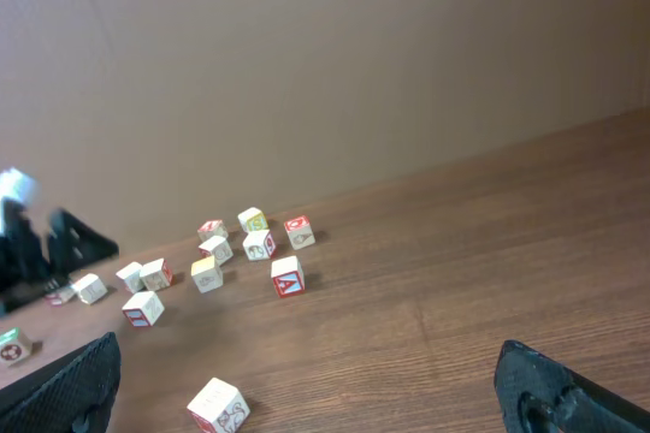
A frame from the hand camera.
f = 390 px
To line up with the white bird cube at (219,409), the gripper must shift left.
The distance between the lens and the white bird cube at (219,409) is 28.3 cm.
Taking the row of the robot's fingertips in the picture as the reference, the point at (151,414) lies below it.
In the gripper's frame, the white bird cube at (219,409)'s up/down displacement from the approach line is 17.6 cm down.
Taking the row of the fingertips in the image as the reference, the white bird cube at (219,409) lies below it.
